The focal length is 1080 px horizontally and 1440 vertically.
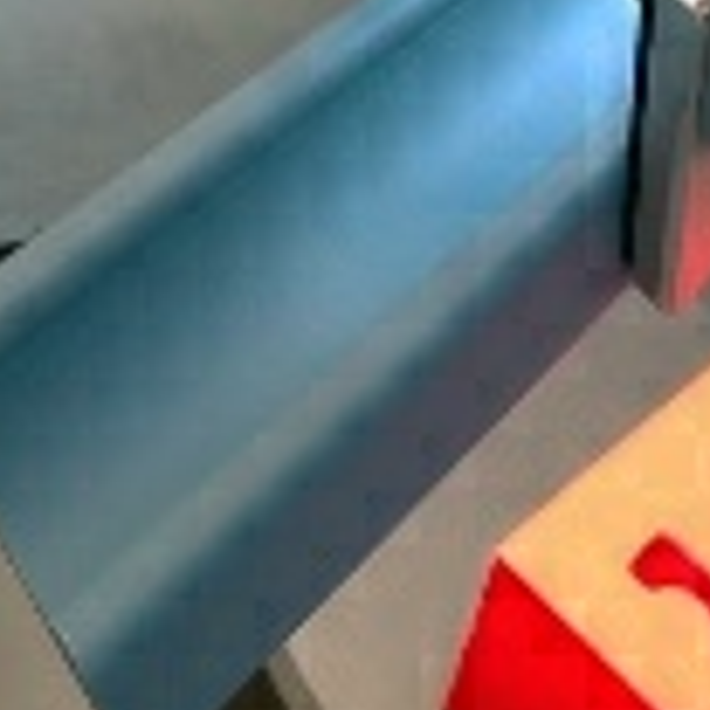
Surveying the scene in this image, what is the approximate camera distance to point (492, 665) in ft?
0.984

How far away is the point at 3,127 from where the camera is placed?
40.0 cm

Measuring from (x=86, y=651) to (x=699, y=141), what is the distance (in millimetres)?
72

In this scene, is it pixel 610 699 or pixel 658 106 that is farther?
pixel 610 699

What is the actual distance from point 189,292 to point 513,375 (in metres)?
0.040

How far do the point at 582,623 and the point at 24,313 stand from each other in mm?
203

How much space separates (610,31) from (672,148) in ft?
0.098

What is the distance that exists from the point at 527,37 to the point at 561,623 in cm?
17.3

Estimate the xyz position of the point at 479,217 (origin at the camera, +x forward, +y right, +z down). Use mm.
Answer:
(120, 14, -12)

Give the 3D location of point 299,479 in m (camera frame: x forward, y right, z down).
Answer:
(0.110, -0.005, 0.009)

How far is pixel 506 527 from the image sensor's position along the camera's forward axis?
1.256ft

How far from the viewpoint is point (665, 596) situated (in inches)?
11.68

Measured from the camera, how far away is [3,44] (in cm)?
40.4

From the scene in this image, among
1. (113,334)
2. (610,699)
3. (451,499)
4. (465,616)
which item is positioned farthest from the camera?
(451,499)

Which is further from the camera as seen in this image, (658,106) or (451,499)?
(451,499)

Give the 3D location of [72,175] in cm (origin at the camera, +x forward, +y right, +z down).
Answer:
(41.5, -10.3, -5.0)

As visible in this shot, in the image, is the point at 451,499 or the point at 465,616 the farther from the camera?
the point at 451,499

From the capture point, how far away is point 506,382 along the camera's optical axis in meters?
0.128

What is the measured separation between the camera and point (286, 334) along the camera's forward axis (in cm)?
11.2

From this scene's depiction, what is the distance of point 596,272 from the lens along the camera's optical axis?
132 mm

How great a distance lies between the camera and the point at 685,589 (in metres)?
0.318

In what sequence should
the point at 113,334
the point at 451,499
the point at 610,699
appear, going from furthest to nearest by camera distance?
the point at 451,499 > the point at 610,699 > the point at 113,334

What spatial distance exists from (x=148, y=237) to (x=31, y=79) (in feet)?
1.047
